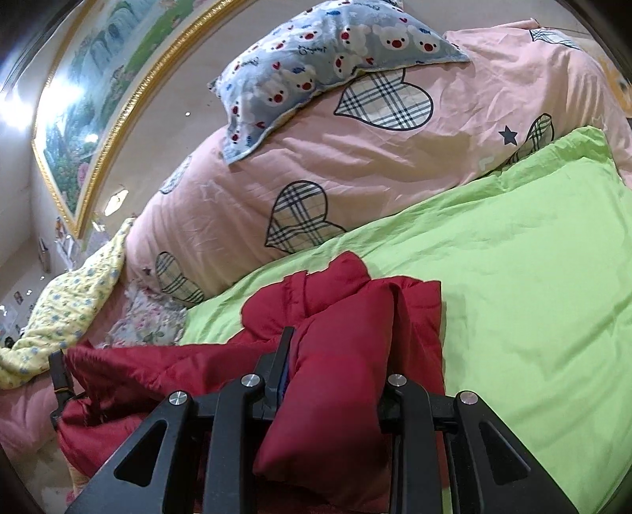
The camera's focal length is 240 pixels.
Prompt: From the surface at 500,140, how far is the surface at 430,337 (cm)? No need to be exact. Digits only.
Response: 41

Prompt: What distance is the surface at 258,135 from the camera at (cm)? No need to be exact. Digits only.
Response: 45

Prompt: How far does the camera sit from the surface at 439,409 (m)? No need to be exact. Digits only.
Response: 0.07

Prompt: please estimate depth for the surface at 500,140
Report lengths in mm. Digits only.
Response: 333

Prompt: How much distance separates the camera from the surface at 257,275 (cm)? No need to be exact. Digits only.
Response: 60

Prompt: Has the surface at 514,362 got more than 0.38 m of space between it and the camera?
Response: no

